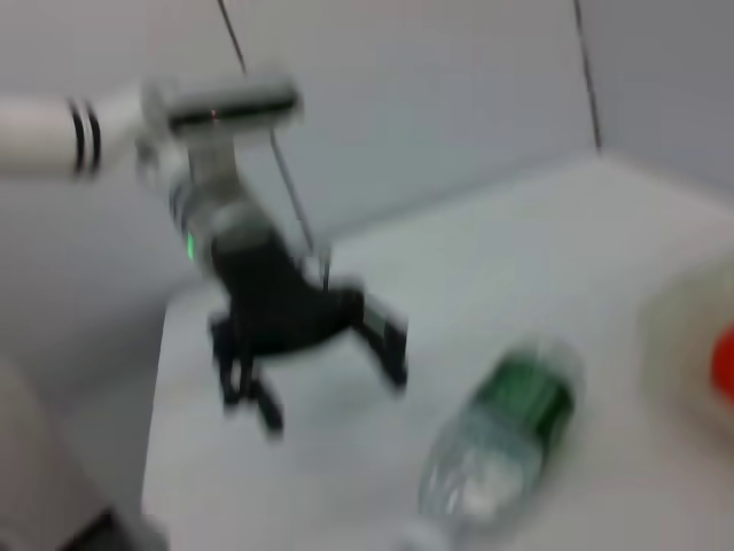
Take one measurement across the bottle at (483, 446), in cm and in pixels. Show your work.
Real size ~ 6.0 cm
Edge pixels: (446, 427), (539, 475)
Size in the image = sqrt((539 - 446)**2 + (475 - 427)**2) = 105 px
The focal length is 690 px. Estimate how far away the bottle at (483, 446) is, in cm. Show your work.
Distance from the camera = focal length * real size / size in the image = 690 * 6.0 / 105 = 39.4 cm
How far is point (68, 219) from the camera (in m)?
0.810
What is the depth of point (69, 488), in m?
1.678
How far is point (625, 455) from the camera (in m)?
0.433
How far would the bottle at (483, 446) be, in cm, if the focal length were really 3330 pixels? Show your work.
Distance from the camera = focal length * real size / size in the image = 3330 * 6.0 / 105 = 190.3 cm
